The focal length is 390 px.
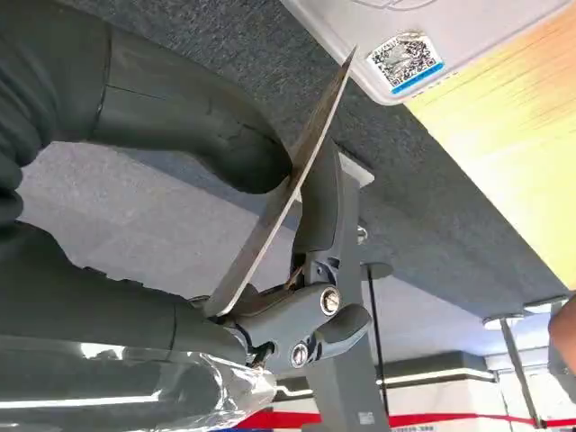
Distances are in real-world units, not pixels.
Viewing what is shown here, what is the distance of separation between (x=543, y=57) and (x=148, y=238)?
1.928 metres

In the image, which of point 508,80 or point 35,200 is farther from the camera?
point 35,200

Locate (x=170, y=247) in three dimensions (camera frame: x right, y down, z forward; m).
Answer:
(-0.611, 0.166, 2.025)

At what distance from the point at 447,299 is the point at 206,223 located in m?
2.015

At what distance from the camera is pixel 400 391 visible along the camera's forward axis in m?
4.842

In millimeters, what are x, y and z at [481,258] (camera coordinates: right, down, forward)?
(1140, 253, 2286)

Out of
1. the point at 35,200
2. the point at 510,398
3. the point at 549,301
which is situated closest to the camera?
the point at 35,200

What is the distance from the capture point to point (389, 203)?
5.651 feet

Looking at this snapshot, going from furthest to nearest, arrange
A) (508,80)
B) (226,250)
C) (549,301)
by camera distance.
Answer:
(549,301) → (226,250) → (508,80)

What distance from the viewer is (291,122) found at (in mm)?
1275

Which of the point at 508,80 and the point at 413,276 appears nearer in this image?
the point at 508,80

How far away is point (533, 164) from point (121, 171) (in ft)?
4.737

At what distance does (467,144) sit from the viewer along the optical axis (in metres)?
0.238

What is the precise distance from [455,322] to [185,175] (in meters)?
2.994

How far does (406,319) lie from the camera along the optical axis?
3.363m

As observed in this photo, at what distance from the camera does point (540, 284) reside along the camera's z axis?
2.710 meters

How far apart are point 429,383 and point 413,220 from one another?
3.661 meters

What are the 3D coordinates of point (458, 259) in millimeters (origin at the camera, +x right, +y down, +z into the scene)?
(1001, 256, 2274)

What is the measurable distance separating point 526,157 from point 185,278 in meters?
2.307

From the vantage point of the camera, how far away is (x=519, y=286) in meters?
2.724

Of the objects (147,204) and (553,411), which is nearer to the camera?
(147,204)

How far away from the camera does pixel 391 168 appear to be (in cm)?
150.0

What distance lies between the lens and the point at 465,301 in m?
2.986
